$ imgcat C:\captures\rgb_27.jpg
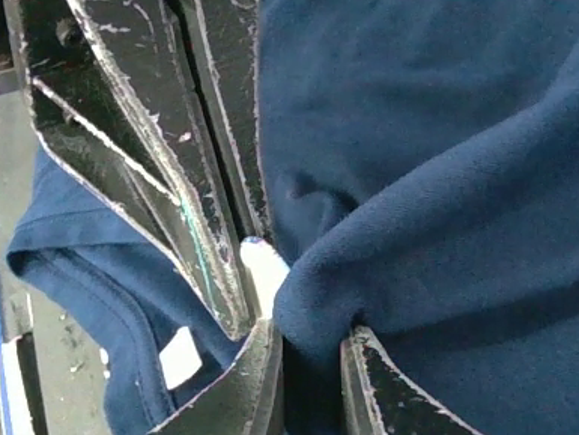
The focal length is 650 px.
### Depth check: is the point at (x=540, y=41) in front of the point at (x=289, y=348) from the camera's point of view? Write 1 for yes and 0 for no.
0

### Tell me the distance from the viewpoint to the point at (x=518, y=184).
16.6 cm

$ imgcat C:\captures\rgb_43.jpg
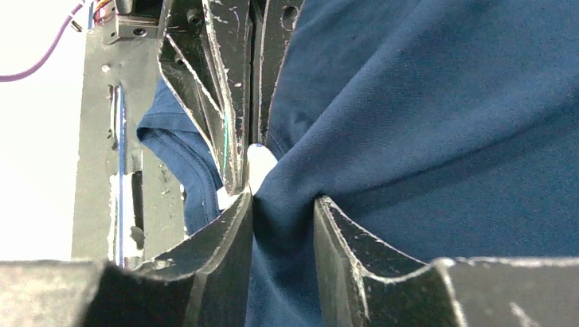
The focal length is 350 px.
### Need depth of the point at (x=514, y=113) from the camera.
16.8 cm

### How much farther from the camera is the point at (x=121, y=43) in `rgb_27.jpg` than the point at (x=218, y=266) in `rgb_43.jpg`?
6.1 cm

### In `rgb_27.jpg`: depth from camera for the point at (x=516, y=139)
16.6 cm

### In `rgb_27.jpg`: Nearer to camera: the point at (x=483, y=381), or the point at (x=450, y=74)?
The point at (x=483, y=381)

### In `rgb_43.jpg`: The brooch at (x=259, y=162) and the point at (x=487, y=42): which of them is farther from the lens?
The point at (x=487, y=42)

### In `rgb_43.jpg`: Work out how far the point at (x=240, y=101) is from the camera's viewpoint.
14.2 cm

